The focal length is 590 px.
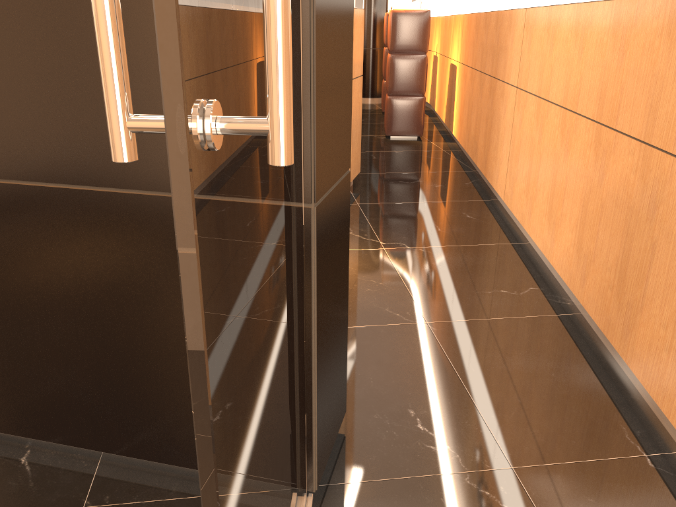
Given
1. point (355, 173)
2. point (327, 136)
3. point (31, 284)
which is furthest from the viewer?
point (355, 173)

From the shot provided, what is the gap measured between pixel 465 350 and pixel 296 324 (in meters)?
1.44

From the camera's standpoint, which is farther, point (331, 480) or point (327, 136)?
point (331, 480)

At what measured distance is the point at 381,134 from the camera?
7617mm

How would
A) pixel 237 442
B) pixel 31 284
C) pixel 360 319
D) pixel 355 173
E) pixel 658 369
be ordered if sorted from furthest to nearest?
pixel 355 173 > pixel 360 319 > pixel 658 369 > pixel 31 284 > pixel 237 442

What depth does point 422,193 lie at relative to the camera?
4992 millimetres

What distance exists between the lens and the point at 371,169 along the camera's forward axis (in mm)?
5783

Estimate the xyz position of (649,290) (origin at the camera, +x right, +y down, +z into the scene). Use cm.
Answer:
(114, 14, 214)

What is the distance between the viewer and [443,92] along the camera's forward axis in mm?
8103

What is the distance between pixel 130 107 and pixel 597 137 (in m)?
2.54

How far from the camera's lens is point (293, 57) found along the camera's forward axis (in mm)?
1138

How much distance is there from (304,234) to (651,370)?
57.4 inches

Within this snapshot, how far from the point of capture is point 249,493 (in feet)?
2.63

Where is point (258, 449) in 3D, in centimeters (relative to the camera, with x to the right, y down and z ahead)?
(-12, 29, 86)

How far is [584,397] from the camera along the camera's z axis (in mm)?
2272

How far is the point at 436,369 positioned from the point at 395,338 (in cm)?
29

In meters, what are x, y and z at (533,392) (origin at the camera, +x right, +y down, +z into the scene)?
(0.77, 0.55, 2.30)

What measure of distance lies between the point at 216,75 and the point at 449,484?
5.32 feet

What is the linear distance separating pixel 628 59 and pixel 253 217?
7.13 feet

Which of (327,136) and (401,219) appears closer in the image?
(327,136)

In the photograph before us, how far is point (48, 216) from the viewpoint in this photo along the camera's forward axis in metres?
1.59

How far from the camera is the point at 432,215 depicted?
441cm

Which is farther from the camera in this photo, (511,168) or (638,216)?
(511,168)
